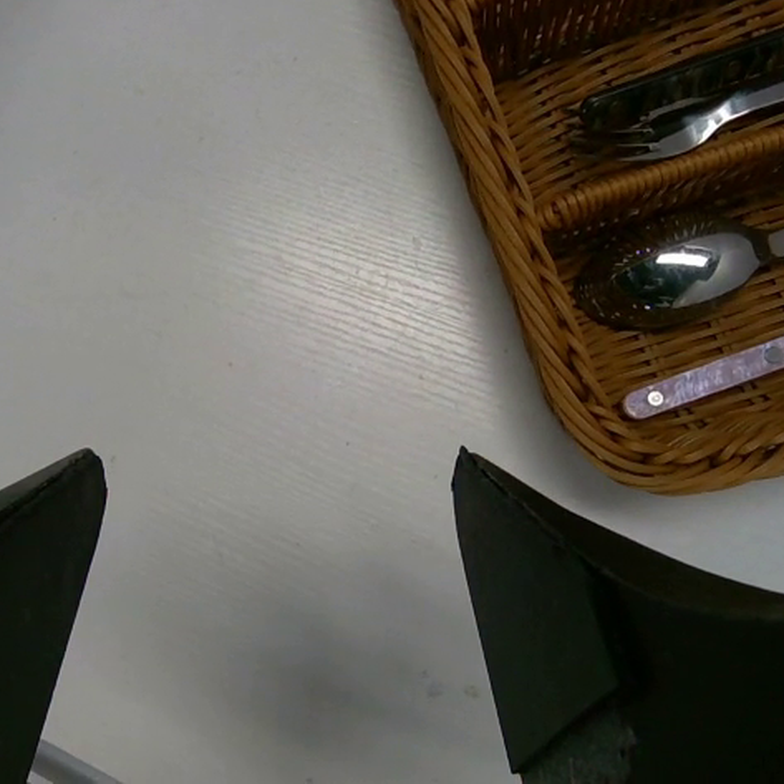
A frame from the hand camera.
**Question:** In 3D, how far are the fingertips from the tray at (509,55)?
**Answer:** 22.3 cm.

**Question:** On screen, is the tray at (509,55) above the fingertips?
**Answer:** Yes.

